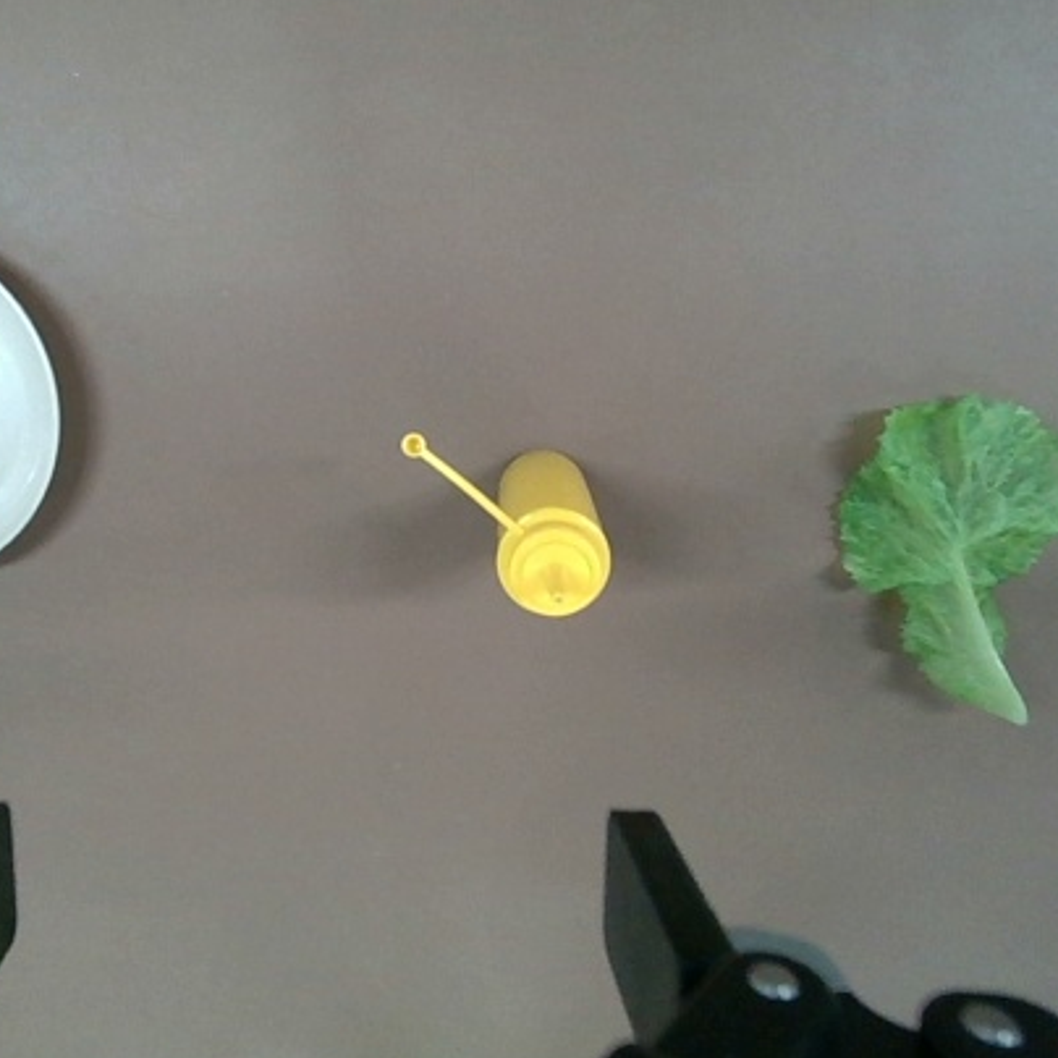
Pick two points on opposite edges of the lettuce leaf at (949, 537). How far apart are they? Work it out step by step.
True size ~ 14.3 cm
Edge pixels: (919, 664), (983, 400)
Size in the image = sqrt((983 - 919)**2 + (664 - 400)**2) = 272 px
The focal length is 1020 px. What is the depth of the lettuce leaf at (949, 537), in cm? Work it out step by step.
Depth = focal length * true size / size in the image = 1020 * 14.3 / 272 = 53.6 cm
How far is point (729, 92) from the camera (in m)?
0.511
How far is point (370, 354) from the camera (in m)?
0.557
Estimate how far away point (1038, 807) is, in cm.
56.5
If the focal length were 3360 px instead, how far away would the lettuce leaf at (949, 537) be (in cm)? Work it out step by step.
Depth = focal length * true size / size in the image = 3360 * 14.3 / 272 = 176.6 cm
